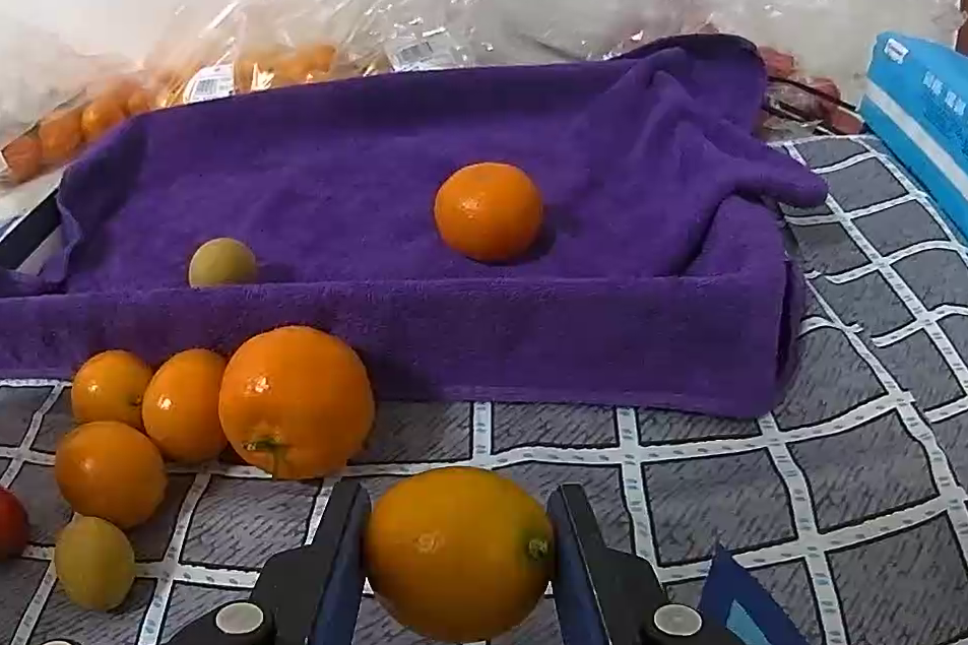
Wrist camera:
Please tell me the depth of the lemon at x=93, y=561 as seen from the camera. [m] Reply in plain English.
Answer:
Measured from the camera, the lemon at x=93, y=561 is 0.135 m away.
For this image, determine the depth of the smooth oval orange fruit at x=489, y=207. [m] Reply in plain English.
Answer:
From the lens, the smooth oval orange fruit at x=489, y=207 is about 0.220 m away.
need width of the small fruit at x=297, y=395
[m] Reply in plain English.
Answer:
The small fruit at x=297, y=395 measures 0.041 m across.
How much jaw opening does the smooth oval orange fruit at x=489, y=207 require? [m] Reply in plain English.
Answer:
A gripper closing on the smooth oval orange fruit at x=489, y=207 needs an opening of about 0.040 m.
